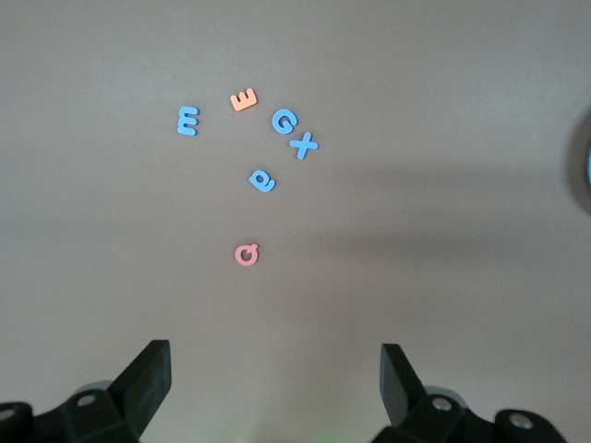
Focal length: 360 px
Question: Tell me how far into the scene pixel (235, 316) sits, measured from the camera.
Answer: 568 millimetres.

Question: how far away is pixel (192, 142) from the camera in this shot
Answer: 500 millimetres.

Question: Say the depth of pixel (249, 351).
Answer: 584 millimetres.

